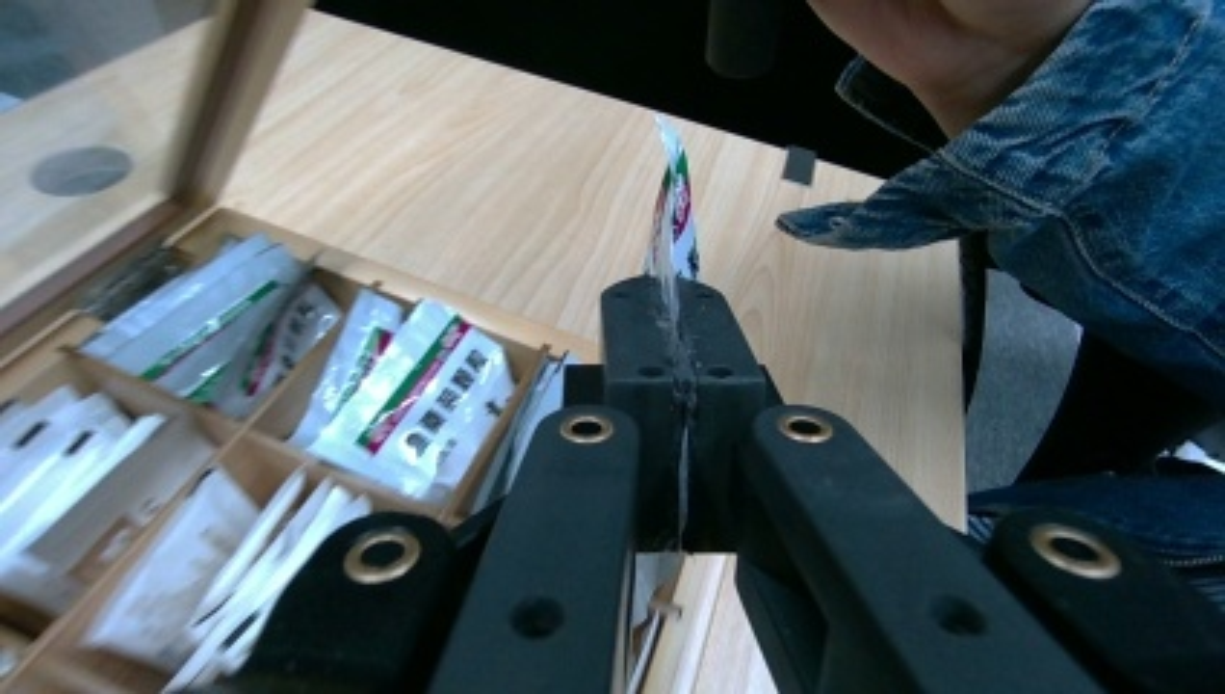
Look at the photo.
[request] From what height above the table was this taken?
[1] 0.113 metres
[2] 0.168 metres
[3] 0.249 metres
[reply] 3
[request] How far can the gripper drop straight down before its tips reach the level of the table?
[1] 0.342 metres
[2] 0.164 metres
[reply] 2
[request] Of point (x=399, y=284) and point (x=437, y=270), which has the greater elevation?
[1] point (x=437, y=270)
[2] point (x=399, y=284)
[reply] 2
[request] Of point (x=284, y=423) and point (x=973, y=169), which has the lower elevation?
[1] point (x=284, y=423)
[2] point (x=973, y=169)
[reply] 1
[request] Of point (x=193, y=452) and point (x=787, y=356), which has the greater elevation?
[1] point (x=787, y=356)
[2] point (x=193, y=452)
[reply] 2
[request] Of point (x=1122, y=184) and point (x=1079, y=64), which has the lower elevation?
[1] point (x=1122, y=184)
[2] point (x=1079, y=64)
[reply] 1
